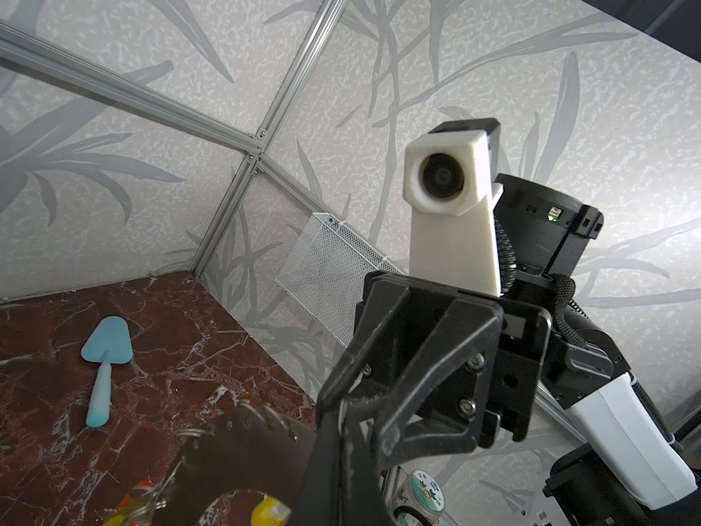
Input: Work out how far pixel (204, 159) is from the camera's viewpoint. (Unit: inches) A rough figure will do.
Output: Approximately 26 in
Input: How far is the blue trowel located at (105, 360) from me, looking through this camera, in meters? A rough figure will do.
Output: Approximately 0.49 m
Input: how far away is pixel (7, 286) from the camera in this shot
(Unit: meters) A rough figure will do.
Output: Approximately 0.48 m
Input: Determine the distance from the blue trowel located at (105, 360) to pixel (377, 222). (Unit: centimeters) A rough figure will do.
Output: Approximately 58 cm
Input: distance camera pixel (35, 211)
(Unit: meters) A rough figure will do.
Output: Approximately 0.45 m
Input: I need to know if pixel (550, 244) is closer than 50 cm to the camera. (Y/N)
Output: Y
